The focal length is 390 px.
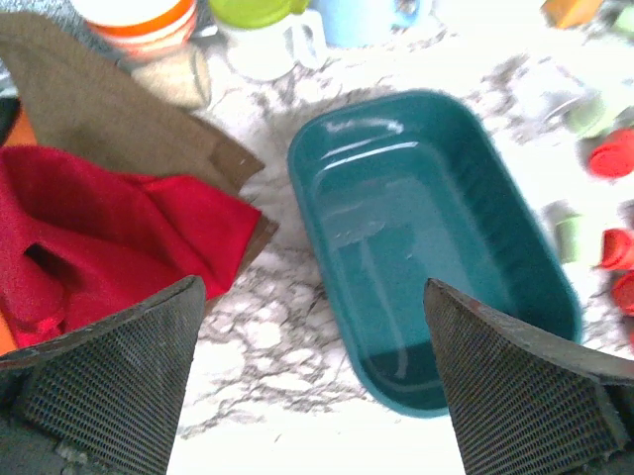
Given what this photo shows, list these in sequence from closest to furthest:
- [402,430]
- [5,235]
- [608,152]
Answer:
[5,235]
[402,430]
[608,152]

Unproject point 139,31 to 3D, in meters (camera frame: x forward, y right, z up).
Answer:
(0.357, -0.165, 0.193)

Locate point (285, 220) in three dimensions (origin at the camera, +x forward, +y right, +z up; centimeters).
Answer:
(35.8, -2.9, 1.7)

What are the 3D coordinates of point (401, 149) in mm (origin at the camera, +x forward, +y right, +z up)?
(373, 82, 86)

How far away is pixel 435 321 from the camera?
0.443 feet

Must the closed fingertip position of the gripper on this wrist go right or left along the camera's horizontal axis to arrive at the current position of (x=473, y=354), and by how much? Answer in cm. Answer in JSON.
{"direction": "right", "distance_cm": 4.7}

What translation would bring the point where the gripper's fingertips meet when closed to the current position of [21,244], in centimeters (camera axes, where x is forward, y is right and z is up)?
(3.8, -13.8, 1.5)

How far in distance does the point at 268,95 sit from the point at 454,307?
1.161 feet

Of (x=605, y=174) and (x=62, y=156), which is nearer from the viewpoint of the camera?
(x=62, y=156)

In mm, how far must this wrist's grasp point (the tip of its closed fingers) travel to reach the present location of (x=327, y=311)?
184

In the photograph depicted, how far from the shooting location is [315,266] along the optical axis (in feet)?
1.12

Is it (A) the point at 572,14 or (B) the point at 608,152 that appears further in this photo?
(A) the point at 572,14

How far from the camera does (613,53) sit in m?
0.42

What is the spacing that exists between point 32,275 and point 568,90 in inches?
17.56

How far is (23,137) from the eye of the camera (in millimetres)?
392

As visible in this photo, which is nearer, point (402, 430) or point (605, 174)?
point (402, 430)

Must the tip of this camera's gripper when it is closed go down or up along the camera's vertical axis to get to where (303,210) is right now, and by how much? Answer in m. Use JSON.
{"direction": "up", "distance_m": 0.040}

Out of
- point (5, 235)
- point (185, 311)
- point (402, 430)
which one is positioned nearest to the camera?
point (185, 311)

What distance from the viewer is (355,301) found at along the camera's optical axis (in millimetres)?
327

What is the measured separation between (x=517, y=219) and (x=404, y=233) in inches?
3.66

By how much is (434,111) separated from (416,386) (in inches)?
9.09

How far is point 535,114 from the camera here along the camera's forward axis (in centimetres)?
39.2

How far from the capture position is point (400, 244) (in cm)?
34.4

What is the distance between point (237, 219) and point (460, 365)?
0.26 meters

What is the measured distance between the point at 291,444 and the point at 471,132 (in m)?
0.29

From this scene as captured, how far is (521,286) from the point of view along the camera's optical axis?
0.999ft

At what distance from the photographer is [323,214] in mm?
357
